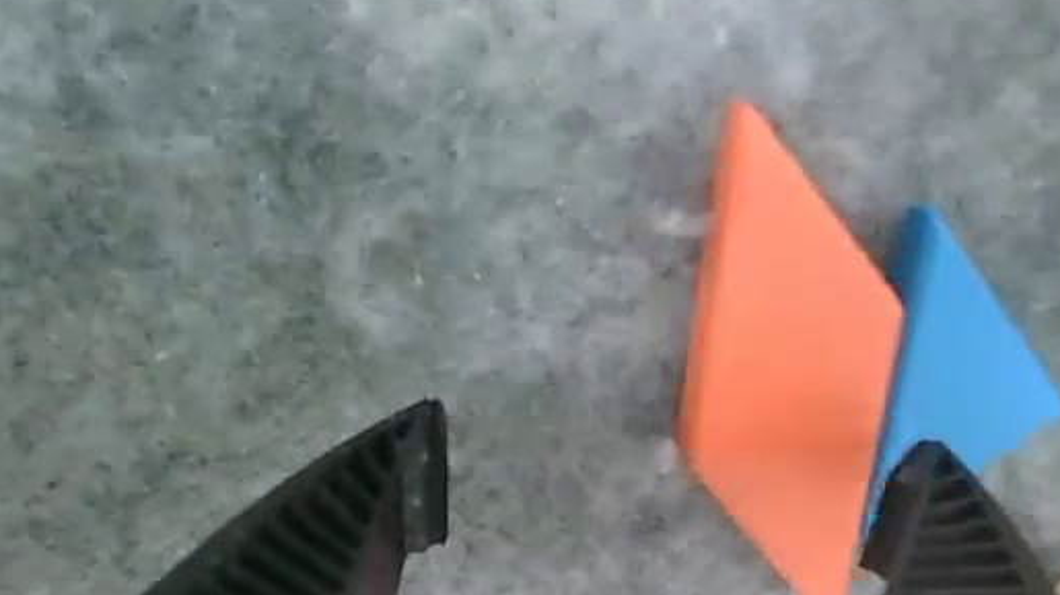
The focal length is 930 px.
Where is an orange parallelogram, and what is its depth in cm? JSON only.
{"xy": [799, 320], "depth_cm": 12.2}
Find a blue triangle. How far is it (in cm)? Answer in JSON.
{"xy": [972, 388], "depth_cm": 12.9}
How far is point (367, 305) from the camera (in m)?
0.129
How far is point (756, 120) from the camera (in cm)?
11.7
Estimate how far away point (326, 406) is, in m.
0.132
